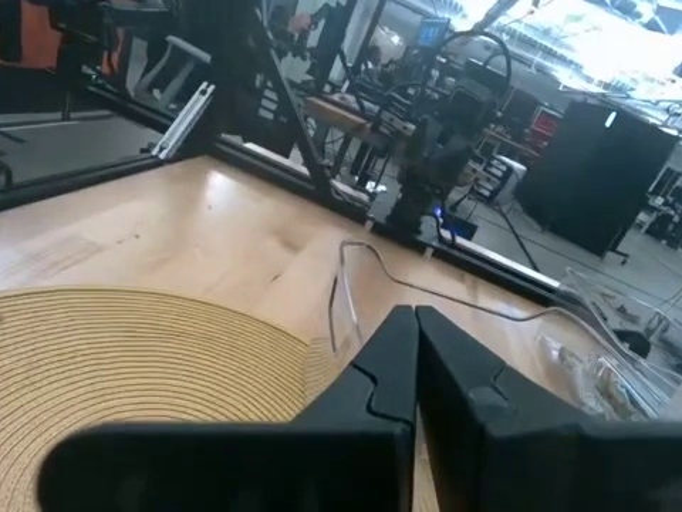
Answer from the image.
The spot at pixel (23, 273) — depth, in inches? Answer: 13.9in from the camera.
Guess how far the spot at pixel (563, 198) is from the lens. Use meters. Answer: Estimated at 5.162m.
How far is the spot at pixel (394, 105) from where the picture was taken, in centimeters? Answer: 59.3cm.
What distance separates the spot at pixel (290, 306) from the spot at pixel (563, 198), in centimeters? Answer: That's roughly 545.0cm.
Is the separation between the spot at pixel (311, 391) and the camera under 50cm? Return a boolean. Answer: true
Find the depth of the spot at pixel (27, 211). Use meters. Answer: I'd estimate 0.430m.
